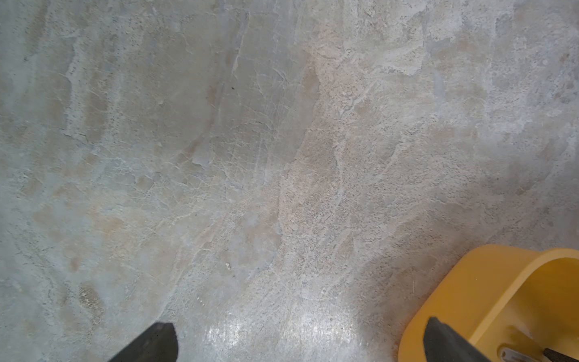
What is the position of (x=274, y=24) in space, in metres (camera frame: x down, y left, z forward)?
(-0.110, 0.011, 0.203)

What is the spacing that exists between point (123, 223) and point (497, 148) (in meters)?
0.308

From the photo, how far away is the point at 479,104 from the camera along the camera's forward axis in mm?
228

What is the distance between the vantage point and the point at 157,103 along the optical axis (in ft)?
0.641

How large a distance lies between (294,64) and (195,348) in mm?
210

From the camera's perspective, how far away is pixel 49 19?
0.607ft

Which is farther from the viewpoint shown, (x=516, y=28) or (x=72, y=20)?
(x=516, y=28)

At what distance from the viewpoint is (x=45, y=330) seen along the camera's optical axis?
19.2cm

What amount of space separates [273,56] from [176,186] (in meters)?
0.114

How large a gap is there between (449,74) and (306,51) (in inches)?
4.92

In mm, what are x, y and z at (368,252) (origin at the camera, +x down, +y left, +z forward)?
(55, -65, 220)

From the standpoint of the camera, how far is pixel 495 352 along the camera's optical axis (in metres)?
0.235

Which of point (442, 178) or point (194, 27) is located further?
point (442, 178)

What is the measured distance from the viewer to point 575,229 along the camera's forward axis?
9.71 inches

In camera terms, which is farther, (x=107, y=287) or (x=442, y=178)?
(x=442, y=178)

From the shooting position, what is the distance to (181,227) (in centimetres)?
20.0

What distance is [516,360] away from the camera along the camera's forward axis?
0.238 m

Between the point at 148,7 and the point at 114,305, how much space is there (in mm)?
195

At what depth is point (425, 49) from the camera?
8.66 inches

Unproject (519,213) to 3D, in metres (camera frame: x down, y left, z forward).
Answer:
(0.028, -0.211, 0.238)

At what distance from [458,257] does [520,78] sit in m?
0.162
